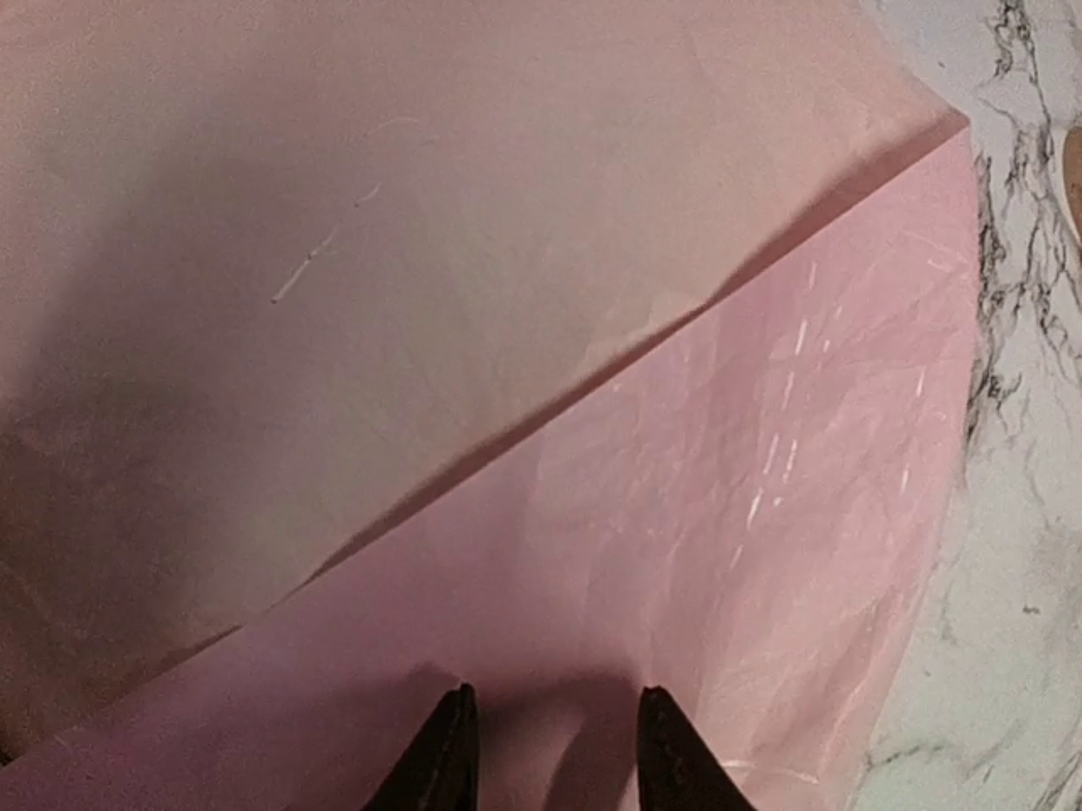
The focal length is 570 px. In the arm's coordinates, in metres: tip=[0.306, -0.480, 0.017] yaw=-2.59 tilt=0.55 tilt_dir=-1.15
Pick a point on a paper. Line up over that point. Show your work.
Paper: pixel (712, 533)
Where the gripper would land: (555, 707)
Offset right in the picture ≈ 0.030 m
Offset up in the picture ≈ 0.032 m
Picture right, in the arm's axes = (cos(yaw), sin(yaw)) = (cos(-2.59), sin(-2.59)) = (-0.852, -0.524)
Picture up, in the arm's axes = (-sin(yaw), cos(yaw)) = (0.524, -0.852)
Move = offset right · picture right + offset up · picture up = 0.030 · (-0.852, -0.524) + 0.032 · (0.524, -0.852) = (-0.009, -0.043) m
Target = tip + move = (0.306, -0.480) + (-0.009, -0.043) = (0.297, -0.523) m
Distance to move = √((-0.009)² + (-0.043)²) = 0.044 m
Lined up already (within 0.02 m)? 0.044 ≥ 0.02, so no
